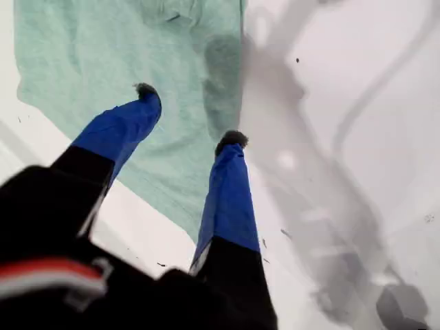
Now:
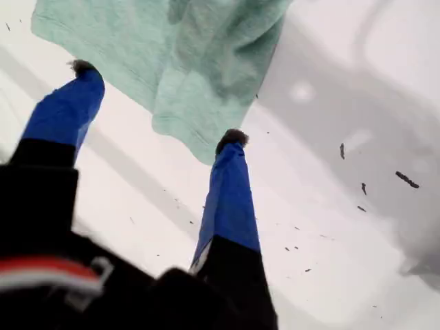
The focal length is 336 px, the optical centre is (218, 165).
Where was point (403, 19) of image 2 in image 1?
[261, 114]
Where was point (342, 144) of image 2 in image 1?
hidden
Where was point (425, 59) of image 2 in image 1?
[277, 137]
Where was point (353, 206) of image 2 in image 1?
hidden
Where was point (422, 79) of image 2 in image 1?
[278, 150]
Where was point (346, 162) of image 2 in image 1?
hidden
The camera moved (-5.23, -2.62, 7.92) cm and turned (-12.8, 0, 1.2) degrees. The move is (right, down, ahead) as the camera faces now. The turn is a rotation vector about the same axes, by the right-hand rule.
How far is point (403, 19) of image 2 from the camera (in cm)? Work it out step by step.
In image 1: (261, 114)
Lens distortion: small
Without the rotation = (261, 114) rotated by (12.8, 0, -1.2) degrees = (262, 32)
Parallax in x = 262 - 403 = -141 px
Pixels from centre = 262 - 218 = 44 px
Depth = (focal length · move right - pixels from centre · move ahead) / parallax = (336 · (-5.23) - 44 · 7.92) / (-141) = (-1757.28 - 348.48) / (-141) = -2105.76 / (-141) = 14.9 cm
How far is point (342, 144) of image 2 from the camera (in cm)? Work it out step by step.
In image 1: hidden, so can't triangulate
Depth by eye ≈ 19.7 cm
